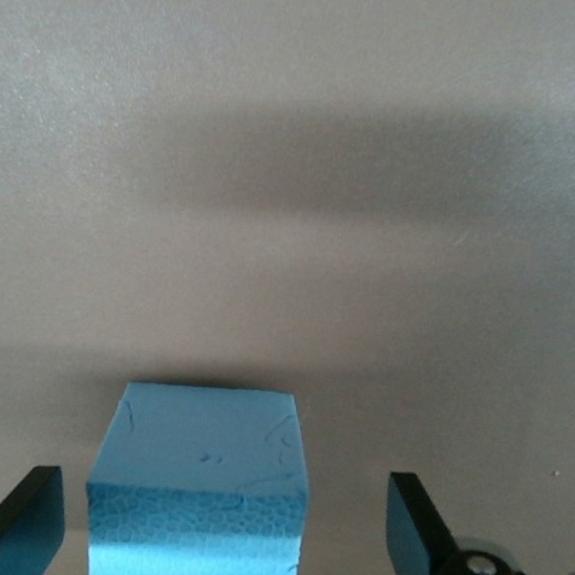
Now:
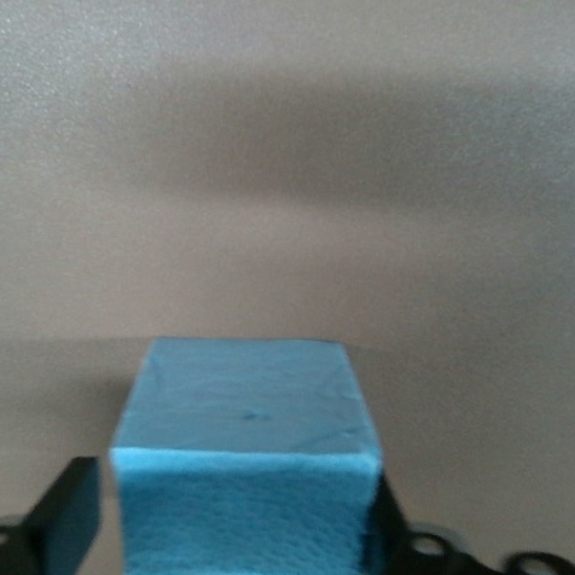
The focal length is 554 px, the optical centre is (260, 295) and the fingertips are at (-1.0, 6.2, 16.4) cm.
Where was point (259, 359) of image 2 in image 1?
[220, 405]
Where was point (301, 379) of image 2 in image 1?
[253, 426]
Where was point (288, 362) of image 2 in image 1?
[244, 410]
